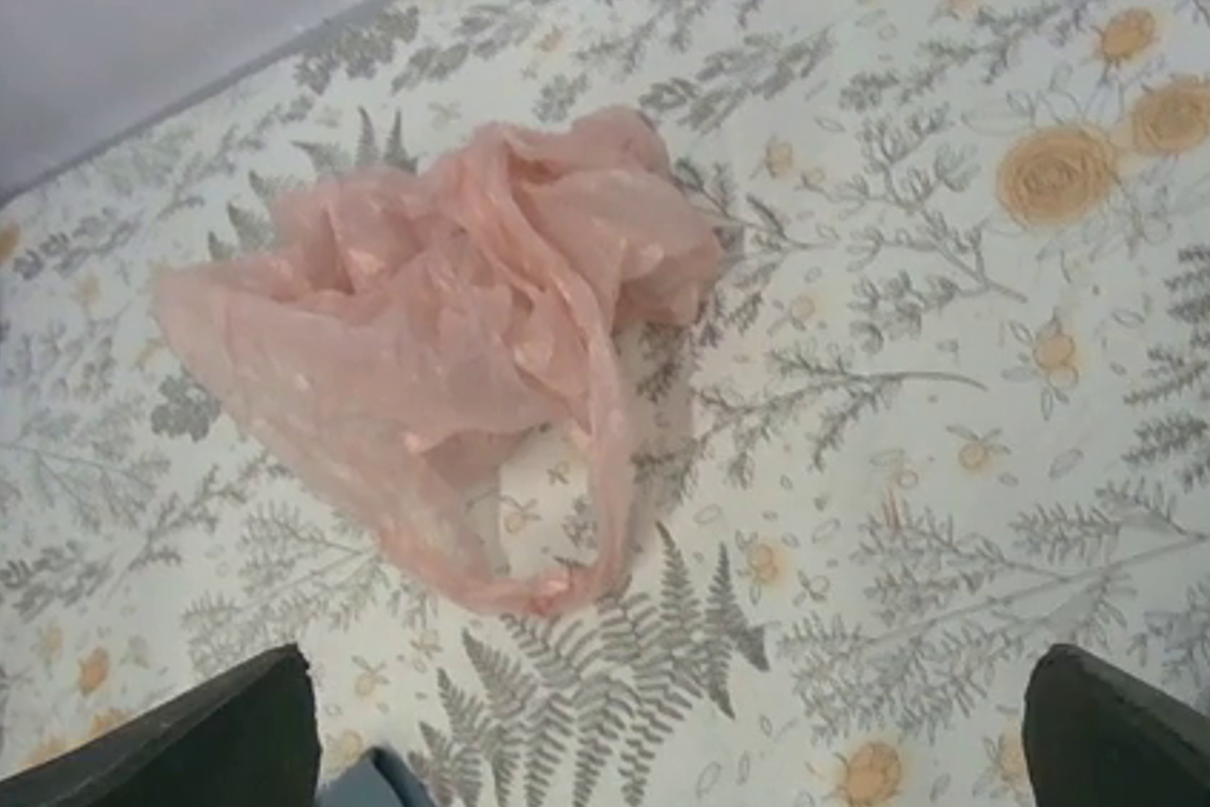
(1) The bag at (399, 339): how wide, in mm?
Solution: About 165 mm.
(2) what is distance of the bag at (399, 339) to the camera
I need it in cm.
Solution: Around 39.8 cm.
